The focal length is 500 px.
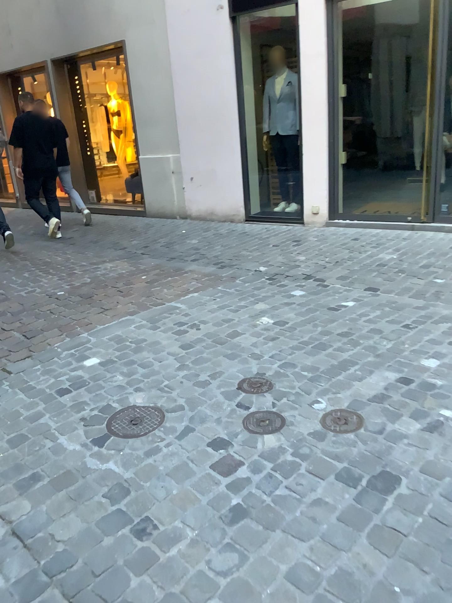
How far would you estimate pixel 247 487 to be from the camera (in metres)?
1.75

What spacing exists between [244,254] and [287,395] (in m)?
2.73

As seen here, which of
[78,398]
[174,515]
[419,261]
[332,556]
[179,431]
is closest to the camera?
[332,556]

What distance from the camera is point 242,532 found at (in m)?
1.57

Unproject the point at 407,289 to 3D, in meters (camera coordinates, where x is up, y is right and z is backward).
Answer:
(0.04, 1.31, -3.60)

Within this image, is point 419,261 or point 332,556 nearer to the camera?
point 332,556

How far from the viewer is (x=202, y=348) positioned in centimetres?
286

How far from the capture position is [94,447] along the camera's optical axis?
2047 millimetres

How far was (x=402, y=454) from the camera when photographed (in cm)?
185

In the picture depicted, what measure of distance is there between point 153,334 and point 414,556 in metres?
2.00

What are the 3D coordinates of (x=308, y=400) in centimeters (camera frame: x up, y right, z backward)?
(-47, 37, -225)

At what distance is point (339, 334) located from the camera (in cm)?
291

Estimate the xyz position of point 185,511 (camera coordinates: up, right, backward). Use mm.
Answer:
(-721, -130, -1674)

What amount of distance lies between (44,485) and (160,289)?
7.29ft

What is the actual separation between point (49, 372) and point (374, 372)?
5.60ft

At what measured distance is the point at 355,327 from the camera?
299 centimetres

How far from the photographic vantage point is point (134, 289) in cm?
400

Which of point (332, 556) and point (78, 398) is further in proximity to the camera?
point (78, 398)

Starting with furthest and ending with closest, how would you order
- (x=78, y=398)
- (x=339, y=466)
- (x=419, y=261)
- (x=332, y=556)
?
(x=419, y=261), (x=78, y=398), (x=339, y=466), (x=332, y=556)

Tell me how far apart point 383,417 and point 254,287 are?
6.33 ft

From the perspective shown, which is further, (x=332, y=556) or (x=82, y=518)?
(x=82, y=518)

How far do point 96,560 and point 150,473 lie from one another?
1.27 feet

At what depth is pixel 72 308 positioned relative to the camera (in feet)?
12.1
